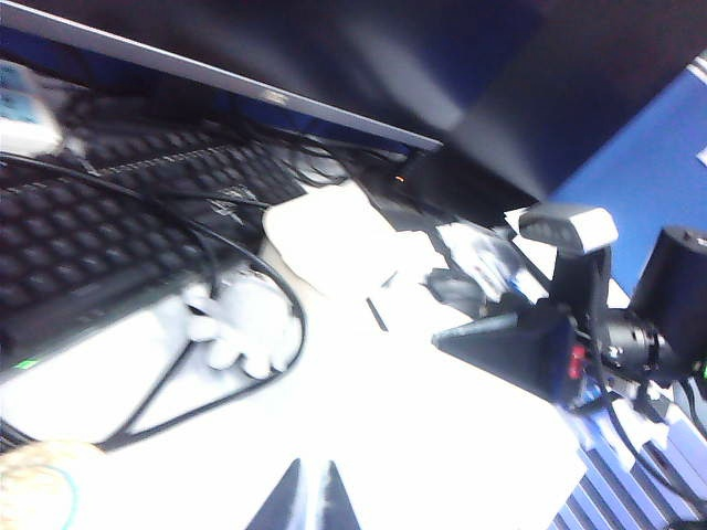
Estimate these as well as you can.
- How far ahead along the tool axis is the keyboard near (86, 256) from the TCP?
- 0.24m
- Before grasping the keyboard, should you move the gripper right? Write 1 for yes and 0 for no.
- 0
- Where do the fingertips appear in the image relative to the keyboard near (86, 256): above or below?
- below
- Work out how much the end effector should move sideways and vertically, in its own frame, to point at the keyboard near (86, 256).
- left by 0.18m, down by 0.08m
